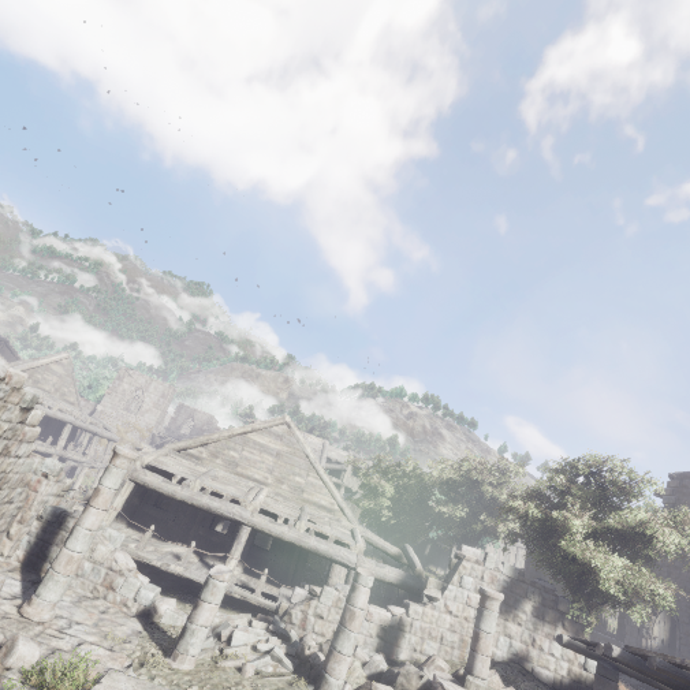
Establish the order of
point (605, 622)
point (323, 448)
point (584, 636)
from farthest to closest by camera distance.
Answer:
point (323, 448), point (605, 622), point (584, 636)

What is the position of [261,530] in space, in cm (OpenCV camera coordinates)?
(-301, 672, 1552)

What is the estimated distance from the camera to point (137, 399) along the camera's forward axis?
151ft

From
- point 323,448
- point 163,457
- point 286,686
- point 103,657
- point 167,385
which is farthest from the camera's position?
point 167,385

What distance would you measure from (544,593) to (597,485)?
14.0 ft

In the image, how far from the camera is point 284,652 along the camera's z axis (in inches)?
446

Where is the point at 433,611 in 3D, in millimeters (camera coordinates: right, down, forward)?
(2733, 8313, 13500)

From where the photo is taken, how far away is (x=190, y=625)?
10.1m

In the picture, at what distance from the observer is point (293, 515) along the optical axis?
1639cm

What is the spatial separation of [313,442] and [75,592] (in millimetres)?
28778

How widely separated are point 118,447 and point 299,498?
905 cm

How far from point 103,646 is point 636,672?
13.8m

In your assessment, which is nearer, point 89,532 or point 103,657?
point 103,657

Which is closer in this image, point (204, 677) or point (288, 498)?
point (204, 677)

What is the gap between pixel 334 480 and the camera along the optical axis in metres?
37.8

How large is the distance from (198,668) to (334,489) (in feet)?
29.9

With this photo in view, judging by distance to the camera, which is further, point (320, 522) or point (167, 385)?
point (167, 385)

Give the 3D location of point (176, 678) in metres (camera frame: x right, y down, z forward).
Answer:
(-3.62, 7.21, 9.25)

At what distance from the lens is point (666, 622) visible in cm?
2015

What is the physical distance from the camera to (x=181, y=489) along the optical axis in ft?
51.1

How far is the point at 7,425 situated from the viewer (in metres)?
10.0

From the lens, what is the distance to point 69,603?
11.1 m

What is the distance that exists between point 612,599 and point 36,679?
15655 mm
